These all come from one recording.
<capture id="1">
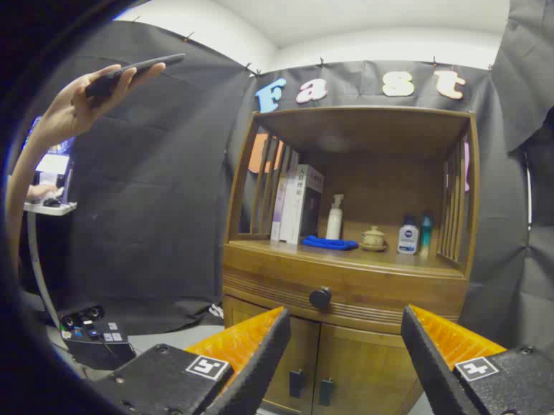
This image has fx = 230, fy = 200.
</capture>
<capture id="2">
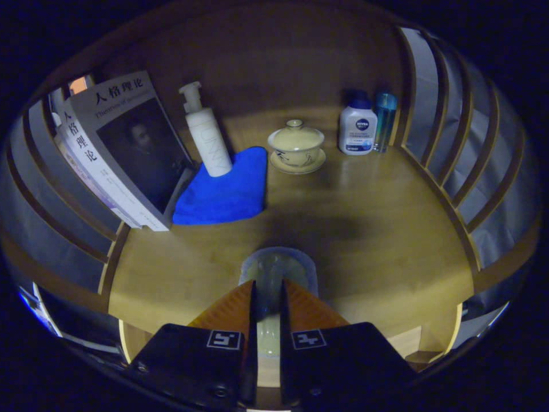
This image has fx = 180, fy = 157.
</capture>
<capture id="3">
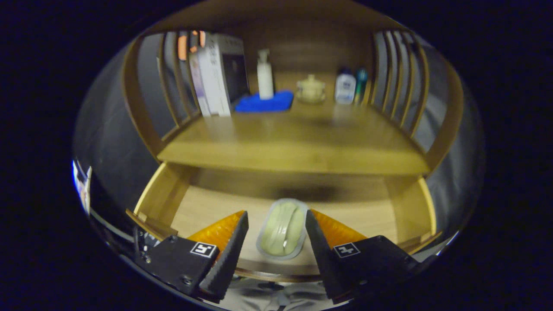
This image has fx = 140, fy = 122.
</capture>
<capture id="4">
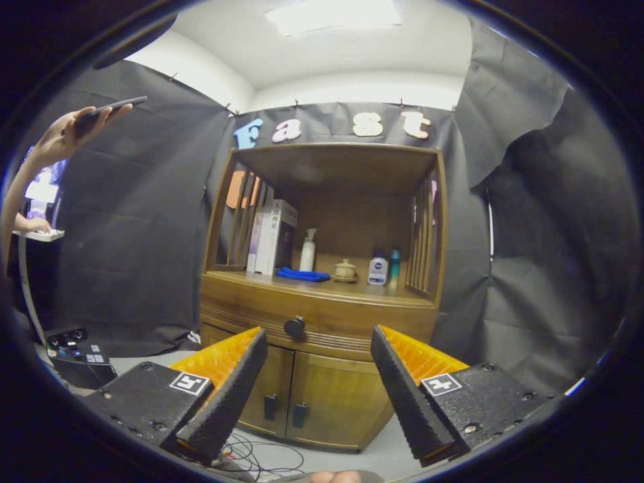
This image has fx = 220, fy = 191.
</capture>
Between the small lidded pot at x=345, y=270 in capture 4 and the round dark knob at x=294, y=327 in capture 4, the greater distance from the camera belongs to the small lidded pot.
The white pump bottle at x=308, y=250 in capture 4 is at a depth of 75.3cm.
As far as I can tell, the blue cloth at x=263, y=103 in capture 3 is 31.5cm from the camera.
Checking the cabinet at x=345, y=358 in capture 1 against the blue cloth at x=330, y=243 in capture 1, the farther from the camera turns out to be the blue cloth.
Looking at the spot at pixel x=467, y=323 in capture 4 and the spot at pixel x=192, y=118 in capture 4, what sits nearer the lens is the spot at pixel x=467, y=323 in capture 4.
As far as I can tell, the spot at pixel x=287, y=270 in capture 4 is 66.1cm from the camera.
